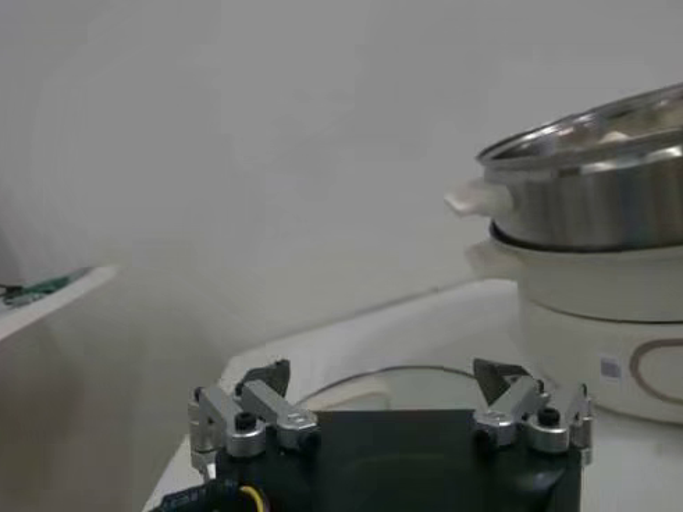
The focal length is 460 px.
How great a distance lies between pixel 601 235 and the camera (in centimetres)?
29.9

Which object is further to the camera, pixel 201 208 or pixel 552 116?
pixel 201 208

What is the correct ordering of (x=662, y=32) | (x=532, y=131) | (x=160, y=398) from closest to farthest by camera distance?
(x=532, y=131)
(x=662, y=32)
(x=160, y=398)

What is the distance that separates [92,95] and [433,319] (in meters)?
0.603

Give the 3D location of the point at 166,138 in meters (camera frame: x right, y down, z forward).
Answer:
(-0.266, -0.178, 0.704)

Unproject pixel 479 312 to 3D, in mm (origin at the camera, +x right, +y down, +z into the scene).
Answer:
(187, 76, 612)

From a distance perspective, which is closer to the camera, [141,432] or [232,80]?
[232,80]

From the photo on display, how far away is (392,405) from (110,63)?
625 millimetres

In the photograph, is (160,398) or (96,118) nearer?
(96,118)

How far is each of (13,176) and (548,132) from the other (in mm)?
781

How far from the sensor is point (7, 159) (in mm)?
727

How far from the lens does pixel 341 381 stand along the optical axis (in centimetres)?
55.4

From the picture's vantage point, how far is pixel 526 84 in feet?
2.139

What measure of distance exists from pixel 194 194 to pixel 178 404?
1.229 ft

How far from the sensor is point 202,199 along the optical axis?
0.724 metres

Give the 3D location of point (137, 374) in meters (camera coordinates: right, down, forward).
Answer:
(-0.356, 0.207, 0.805)

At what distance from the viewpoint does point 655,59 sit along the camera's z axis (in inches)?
24.93

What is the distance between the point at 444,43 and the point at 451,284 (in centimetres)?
36.0

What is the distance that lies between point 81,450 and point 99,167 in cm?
51.8

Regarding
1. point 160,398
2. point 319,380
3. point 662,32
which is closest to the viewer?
point 319,380

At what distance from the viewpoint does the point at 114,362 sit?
31.53 inches

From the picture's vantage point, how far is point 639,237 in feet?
0.930

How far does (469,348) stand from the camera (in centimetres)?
53.2
